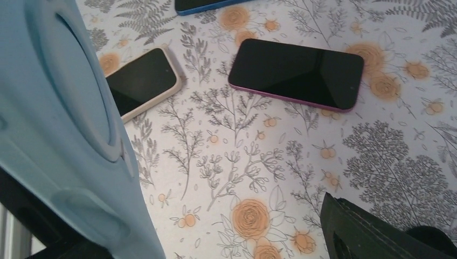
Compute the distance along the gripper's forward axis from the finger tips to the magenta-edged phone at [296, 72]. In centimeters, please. ~20.2 cm
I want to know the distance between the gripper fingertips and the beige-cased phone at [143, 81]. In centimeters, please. ~25.6 cm
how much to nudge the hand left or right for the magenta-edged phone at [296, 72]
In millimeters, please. right by 71 mm
